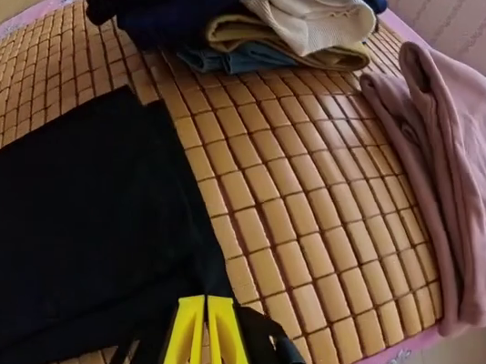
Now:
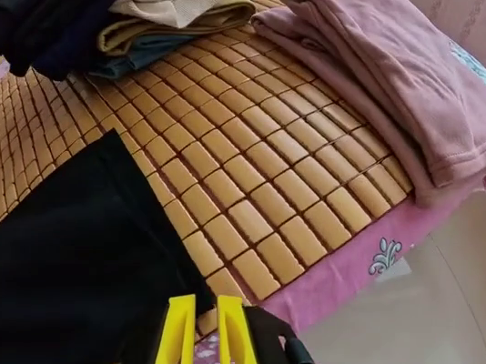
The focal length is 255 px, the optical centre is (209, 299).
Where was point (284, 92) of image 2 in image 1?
[373, 178]
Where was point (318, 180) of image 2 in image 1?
[376, 287]
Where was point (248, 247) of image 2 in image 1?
[301, 334]
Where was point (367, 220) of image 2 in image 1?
[400, 336]
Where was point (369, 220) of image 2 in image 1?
[402, 337]
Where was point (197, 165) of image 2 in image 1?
[274, 226]
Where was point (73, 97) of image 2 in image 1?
[141, 69]
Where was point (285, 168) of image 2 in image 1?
[353, 265]
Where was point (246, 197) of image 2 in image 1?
[311, 281]
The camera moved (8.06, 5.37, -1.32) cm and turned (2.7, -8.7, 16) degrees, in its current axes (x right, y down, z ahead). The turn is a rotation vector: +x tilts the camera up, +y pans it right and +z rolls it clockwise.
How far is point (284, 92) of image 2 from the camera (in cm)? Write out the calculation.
Match in image 1: (373, 178)
Lens distortion: too large to triangulate
Depth: about 20.9 cm
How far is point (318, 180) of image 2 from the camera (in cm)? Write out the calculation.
Match in image 1: (376, 287)
Lens distortion: too large to triangulate
Depth: about 19.3 cm
